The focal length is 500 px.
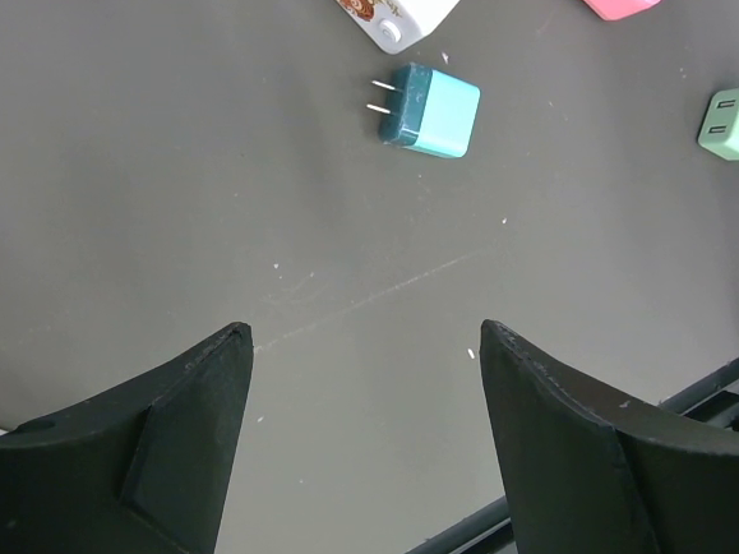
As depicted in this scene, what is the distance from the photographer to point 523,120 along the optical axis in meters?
0.31

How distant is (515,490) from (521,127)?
0.25 metres

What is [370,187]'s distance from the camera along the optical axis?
29.0cm

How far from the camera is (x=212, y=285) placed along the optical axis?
0.894 feet

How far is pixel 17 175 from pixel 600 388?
26.3 centimetres

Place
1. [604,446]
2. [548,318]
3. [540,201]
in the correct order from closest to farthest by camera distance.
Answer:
[604,446], [540,201], [548,318]

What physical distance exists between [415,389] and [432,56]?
0.673ft

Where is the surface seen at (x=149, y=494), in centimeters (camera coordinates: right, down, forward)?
(-3.7, 3.7, 8.3)

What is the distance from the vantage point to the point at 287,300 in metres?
0.29

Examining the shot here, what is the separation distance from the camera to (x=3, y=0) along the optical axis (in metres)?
0.22

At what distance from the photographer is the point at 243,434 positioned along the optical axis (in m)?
0.29

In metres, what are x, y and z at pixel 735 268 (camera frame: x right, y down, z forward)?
(0.293, -0.007, 0.399)

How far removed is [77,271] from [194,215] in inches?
2.55

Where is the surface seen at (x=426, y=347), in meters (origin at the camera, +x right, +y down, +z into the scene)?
(0.037, 0.045, 0.323)

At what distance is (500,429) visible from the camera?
125mm

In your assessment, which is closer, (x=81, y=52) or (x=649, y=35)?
(x=81, y=52)

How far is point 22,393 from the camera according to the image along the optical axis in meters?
0.25

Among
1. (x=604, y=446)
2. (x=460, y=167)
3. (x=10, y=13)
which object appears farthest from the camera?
(x=460, y=167)

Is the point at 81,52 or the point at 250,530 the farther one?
the point at 250,530

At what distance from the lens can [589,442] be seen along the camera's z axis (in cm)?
7.4

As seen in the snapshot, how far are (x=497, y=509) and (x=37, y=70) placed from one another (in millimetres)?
396
